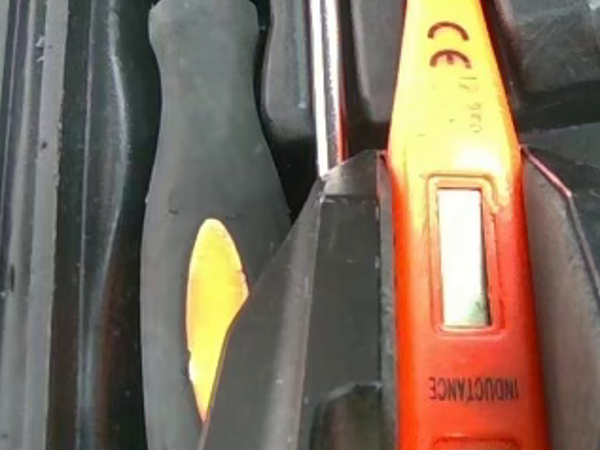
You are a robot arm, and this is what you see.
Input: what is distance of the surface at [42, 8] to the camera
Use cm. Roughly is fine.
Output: ~13 cm
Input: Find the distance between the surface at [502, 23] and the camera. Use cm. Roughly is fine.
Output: ~10 cm
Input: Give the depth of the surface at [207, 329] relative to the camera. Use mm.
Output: ~108 mm
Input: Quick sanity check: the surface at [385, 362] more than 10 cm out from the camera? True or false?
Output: false
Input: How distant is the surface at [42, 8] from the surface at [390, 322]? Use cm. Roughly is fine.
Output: ~9 cm
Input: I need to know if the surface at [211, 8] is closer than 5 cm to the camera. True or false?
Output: false
